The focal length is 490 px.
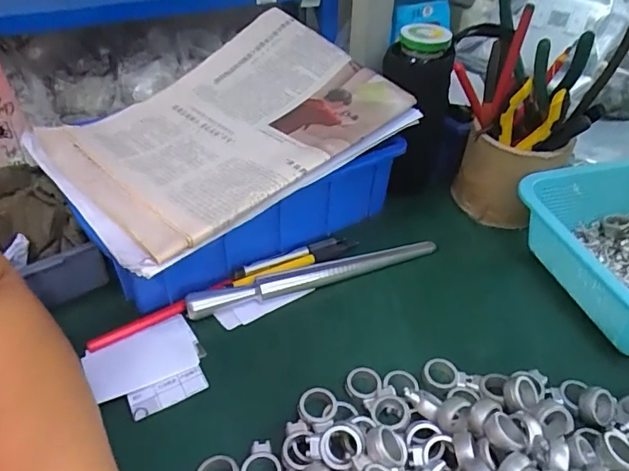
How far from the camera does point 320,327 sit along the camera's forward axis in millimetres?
404

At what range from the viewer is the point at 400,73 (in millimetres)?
461

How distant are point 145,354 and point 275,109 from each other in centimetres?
25.5

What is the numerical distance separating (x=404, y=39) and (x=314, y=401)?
1.078 ft

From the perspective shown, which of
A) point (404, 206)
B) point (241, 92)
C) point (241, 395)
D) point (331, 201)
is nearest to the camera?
point (241, 395)

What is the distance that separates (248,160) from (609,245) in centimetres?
35.1

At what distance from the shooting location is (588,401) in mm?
345

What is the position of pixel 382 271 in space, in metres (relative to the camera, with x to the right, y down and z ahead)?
(0.064, 0.034, 0.457)

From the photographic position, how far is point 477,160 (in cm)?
49.3

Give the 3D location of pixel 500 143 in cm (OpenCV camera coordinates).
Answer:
(17.6, -8.8, 46.1)

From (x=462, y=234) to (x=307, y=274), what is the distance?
0.188 meters

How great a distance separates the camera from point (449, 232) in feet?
1.709

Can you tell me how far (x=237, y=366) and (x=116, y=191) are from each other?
163 mm

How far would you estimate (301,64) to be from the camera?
0.494m

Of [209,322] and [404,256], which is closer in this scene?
[209,322]

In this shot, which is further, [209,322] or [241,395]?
[209,322]

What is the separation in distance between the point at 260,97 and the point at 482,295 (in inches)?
11.44

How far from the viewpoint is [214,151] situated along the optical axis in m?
0.422

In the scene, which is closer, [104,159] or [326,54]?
[104,159]

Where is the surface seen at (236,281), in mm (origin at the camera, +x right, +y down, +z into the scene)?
(-69, 40, 426)

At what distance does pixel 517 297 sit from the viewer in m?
0.450

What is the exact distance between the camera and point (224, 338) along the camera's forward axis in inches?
15.61

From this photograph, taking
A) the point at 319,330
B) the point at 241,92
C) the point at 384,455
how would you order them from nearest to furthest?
1. the point at 384,455
2. the point at 319,330
3. the point at 241,92
